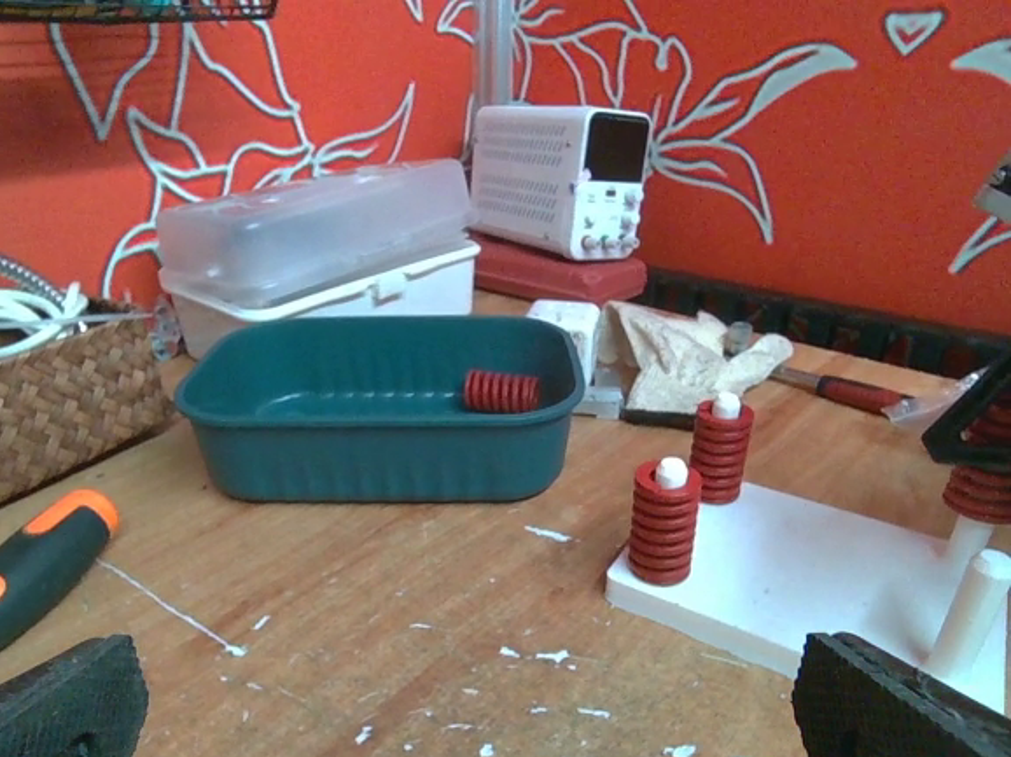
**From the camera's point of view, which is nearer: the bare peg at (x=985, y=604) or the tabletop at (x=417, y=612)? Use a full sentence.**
Comparing the bare peg at (x=985, y=604) and the tabletop at (x=417, y=612), the smaller distance from the camera belongs to the bare peg.

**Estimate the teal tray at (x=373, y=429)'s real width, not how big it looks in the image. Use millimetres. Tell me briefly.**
Measured across, the teal tray at (x=373, y=429) comes to 219 mm.

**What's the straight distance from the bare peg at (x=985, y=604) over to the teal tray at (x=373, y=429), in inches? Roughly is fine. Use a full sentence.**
The estimated distance from the teal tray at (x=373, y=429) to the bare peg at (x=985, y=604) is 11 in.

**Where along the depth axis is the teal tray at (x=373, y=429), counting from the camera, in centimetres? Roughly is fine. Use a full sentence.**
From the lens, the teal tray at (x=373, y=429) is about 37 cm away.

